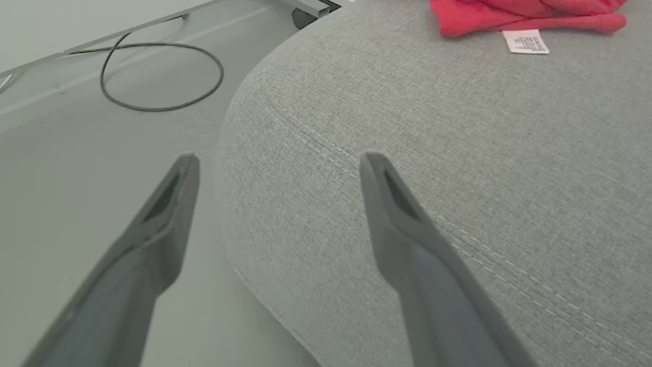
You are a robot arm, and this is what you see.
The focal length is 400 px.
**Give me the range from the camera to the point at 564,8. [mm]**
308mm

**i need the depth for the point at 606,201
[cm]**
22.4cm

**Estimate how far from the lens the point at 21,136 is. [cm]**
55.6cm

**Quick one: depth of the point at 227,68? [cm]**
75.2cm

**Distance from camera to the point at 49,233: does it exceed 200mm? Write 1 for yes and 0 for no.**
1

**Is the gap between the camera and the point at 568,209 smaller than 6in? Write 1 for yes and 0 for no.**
0

